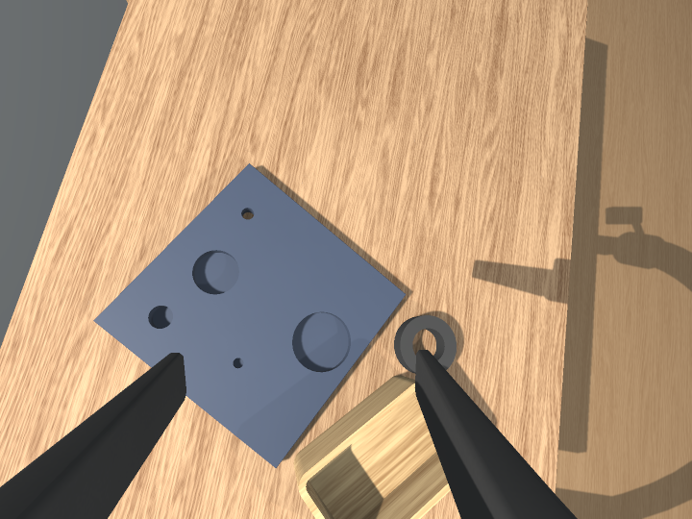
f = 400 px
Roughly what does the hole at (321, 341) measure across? roughly 5.3 cm
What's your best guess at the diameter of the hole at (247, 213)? roughly 1.1 cm
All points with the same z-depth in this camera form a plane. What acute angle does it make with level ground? roughly 15 deg
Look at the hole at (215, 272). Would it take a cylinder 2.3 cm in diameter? yes
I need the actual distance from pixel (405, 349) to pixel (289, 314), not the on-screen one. roughly 11.1 cm
